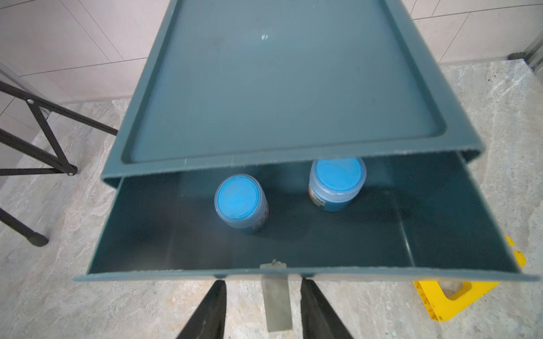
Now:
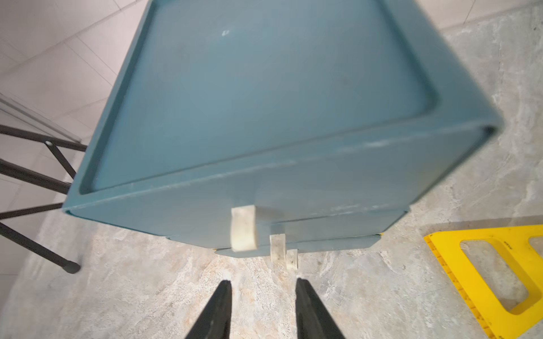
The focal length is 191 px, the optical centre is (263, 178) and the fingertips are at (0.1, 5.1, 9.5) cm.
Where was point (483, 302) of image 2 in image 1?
[431, 290]
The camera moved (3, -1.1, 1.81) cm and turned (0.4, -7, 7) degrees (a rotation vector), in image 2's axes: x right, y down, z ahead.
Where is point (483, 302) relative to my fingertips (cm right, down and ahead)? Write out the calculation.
Match in image 1: (431, 290)
Lens distortion: small
With the camera's turn undone = (431, 290) rotated by (-0.4, 7, -7) degrees = (494, 281)
Parallax in y = 281 - 302 = -21 px
Pixels from centre = 281 - 178 = 103 px
Depth = (focal length · move down - pixels from centre · move ahead) / parallax = (191 · (-1.1) - 103 · 1.81) / (-21) = (-210.1 - 186.43) / (-21) = -396.53 / (-21) = 18.9 cm
Right of the camera ≈ 22.0 cm
Down from the camera ≈ 11.5 cm
Offset = (right, down, depth) - fingertips = (22.0, 11.5, 18.9) - (0.1, 5.1, 9.5) = (21.9, 6.4, 9.4) cm
Between the fingers? no
